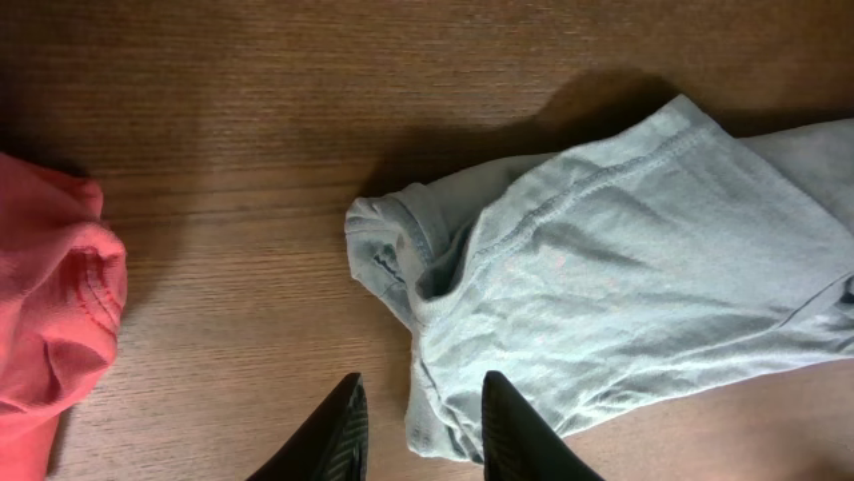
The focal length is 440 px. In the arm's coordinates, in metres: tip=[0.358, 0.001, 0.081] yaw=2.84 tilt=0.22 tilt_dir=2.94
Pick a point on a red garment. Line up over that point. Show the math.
Red garment: pixel (58, 199)
Going straight down, the gripper lands at: (380, 241)
Gap right in the picture ≈ -0.088 m
Gap up in the picture ≈ 0.032 m
Picture right, in the arm's axes = (cos(yaw), sin(yaw)) = (cos(2.84), sin(2.84)) = (-0.955, 0.297)
Picture up, in the arm's axes = (-sin(yaw), cos(yaw)) = (-0.297, -0.955)
Move = gap right × picture right + gap up × picture up = -0.088 × (-0.955, 0.297) + 0.032 × (-0.297, -0.955) = (0.075, -0.057) m
Goal = tip + move = (0.358, 0.001) + (0.075, -0.057) = (0.433, -0.056) m
Length of the move = √(0.075² + (-0.057)²) = 0.094 m
Lined up to begin with (within 0.02 m)? 0.094 ≥ 0.02, so no
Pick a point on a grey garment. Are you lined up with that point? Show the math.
Grey garment: pixel (621, 269)
Going straight down, the gripper lands at: (380, 241)
Gap right in the picture ≈ 0.101 m
Gap up in the picture ≈ -0.018 m
Picture right, in the arm's axes = (cos(yaw), sin(yaw)) = (cos(2.84), sin(2.84)) = (-0.955, 0.297)
Picture up, in the arm's axes = (-sin(yaw), cos(yaw)) = (-0.297, -0.955)
Move = gap right × picture right + gap up × picture up = 0.101 × (-0.955, 0.297) + (-0.018) × (-0.297, -0.955) = (-0.091, 0.047) m
Goal = tip + move = (0.358, 0.001) + (-0.091, 0.047) = (0.267, 0.048) m
Length of the move = √((-0.091)² + 0.047²) = 0.102 m
Lined up (within 0.02 m)? 0.102 ≥ 0.02, so no
